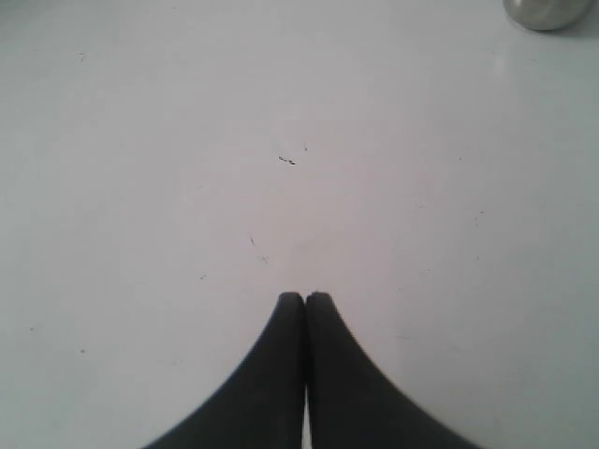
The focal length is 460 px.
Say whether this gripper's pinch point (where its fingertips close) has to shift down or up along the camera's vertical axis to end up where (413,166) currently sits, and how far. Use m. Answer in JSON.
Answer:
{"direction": "up", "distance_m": 0.056}

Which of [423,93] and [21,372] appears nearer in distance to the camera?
[21,372]

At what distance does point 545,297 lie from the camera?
9.04 inches

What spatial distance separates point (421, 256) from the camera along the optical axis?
0.25 metres

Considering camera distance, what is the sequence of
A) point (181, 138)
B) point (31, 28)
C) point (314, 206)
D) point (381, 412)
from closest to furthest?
point (381, 412)
point (314, 206)
point (181, 138)
point (31, 28)

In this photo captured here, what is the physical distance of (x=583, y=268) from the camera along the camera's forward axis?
9.36 inches

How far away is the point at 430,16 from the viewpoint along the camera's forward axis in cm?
41.5

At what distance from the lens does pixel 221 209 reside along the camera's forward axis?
0.29 metres

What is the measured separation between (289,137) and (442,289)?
15.4 centimetres

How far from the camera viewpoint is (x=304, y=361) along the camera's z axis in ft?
0.29

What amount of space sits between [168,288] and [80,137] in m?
0.17

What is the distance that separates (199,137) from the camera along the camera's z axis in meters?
0.34

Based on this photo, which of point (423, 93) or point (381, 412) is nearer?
point (381, 412)

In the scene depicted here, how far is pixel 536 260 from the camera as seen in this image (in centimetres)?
24.4

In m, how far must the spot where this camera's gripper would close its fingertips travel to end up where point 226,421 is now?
0.06

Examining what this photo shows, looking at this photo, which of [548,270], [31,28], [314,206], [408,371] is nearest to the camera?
[408,371]

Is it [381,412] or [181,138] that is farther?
[181,138]

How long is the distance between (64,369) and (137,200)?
0.11 m

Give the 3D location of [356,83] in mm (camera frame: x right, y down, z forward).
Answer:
(46, -95, 364)

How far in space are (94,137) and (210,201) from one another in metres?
0.13

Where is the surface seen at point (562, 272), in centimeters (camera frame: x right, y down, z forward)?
(13.5, 3.5, 23.7)

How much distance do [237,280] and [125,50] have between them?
29.2cm

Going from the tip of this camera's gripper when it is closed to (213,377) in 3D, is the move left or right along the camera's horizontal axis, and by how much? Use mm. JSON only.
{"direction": "left", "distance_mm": 42}

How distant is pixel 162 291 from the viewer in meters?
0.26

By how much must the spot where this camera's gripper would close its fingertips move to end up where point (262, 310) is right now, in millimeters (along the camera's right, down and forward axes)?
(-20, 24, 124)

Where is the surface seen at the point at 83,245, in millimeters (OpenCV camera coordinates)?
(-132, 26, 287)

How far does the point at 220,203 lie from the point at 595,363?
0.708 feet
